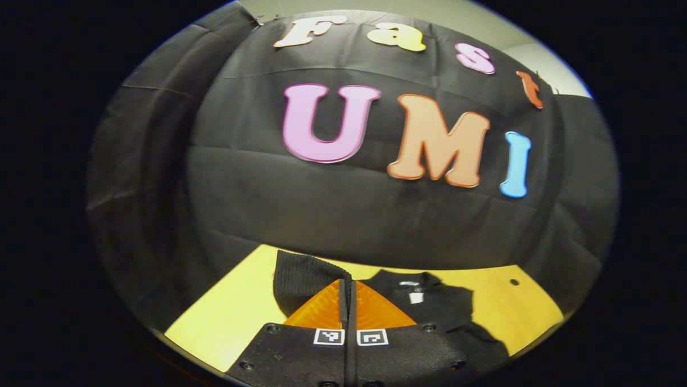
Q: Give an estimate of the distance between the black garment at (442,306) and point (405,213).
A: ~34 cm
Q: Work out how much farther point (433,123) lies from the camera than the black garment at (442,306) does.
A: ~14 cm
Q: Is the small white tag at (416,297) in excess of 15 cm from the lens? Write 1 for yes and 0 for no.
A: 1
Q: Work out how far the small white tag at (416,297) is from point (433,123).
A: ~56 cm
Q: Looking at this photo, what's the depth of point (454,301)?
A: ~32 cm
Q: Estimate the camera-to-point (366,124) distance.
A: ~50 cm
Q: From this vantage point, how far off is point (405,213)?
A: ~53 cm
